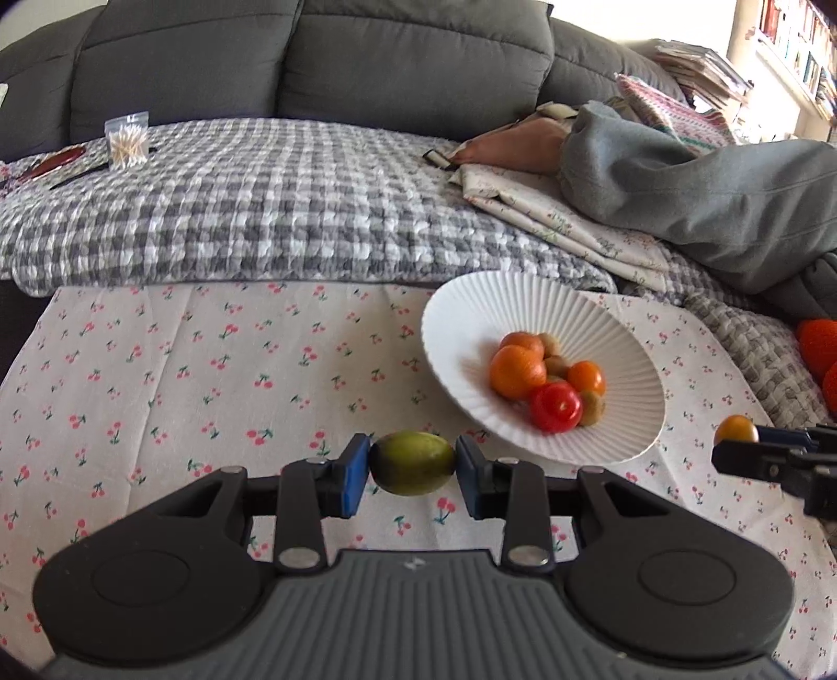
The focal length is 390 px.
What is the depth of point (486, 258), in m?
0.406
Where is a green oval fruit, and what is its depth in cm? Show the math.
Pixel: (412, 462)
Edges: (412, 430), (412, 495)
Apparent span = 495 - 430 = 65 px
True span: about 2.4 cm
Depth = focal length * true span / apparent span = 390 * 2.4 / 65 = 14.4 cm
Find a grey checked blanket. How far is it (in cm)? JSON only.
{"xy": [262, 210], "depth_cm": 36.2}
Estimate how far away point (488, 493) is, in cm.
10.1
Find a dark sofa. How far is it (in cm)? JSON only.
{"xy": [314, 58], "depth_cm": 64.7}
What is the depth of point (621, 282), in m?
0.471
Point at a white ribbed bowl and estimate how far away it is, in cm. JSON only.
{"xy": [471, 309], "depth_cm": 33.9}
